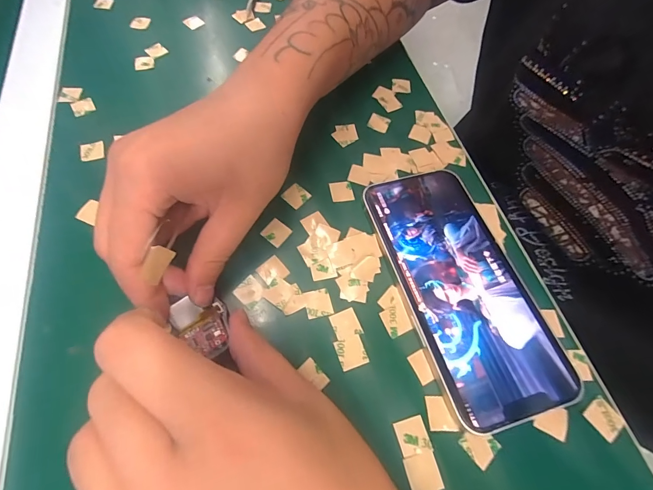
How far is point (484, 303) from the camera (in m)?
0.20
